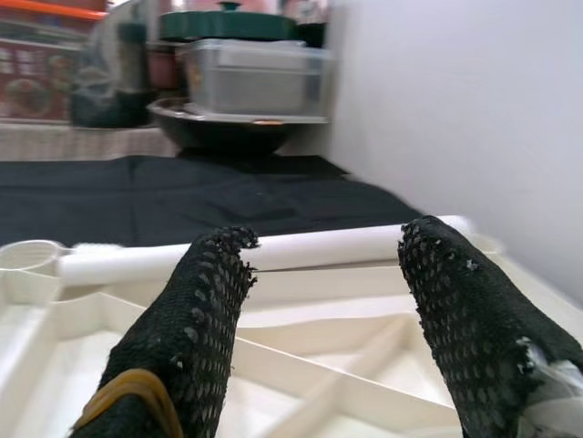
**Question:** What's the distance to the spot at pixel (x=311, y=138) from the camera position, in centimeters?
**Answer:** ~80.3 centimeters

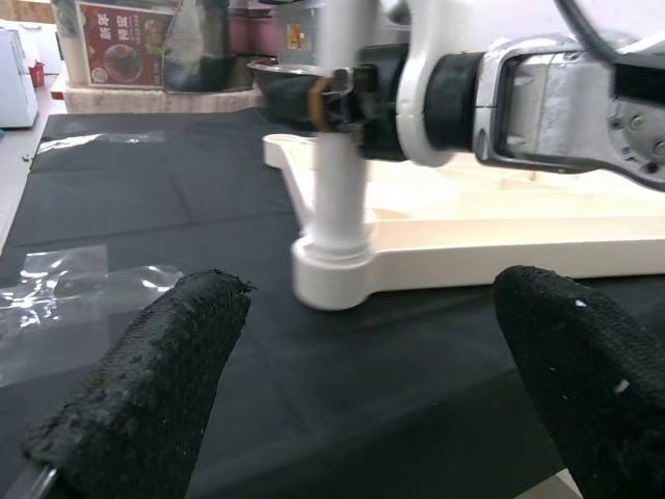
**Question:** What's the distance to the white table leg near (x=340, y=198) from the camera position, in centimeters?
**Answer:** ~24.5 centimeters

